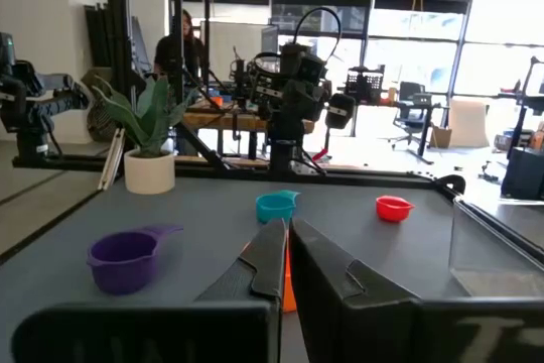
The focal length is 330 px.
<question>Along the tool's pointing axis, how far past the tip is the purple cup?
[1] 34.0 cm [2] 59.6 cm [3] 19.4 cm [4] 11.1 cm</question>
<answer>[3] 19.4 cm</answer>
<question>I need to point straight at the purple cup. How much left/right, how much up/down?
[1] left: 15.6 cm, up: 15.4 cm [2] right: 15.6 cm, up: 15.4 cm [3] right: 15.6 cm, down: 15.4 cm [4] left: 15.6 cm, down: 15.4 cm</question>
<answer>[4] left: 15.6 cm, down: 15.4 cm</answer>
